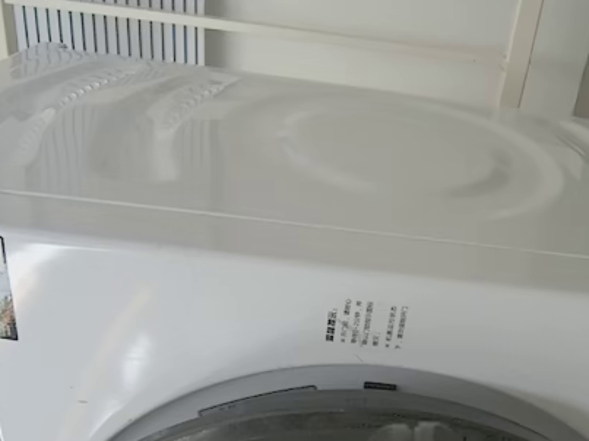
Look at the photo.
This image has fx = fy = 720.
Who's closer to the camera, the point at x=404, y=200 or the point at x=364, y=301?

the point at x=364, y=301

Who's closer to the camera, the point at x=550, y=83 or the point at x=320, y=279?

the point at x=320, y=279

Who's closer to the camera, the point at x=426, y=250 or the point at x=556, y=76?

the point at x=426, y=250

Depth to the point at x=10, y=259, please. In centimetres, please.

44.1 centimeters

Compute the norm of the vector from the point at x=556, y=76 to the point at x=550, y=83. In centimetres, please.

1.6 centimeters

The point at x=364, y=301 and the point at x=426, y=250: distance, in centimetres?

5.6 centimeters

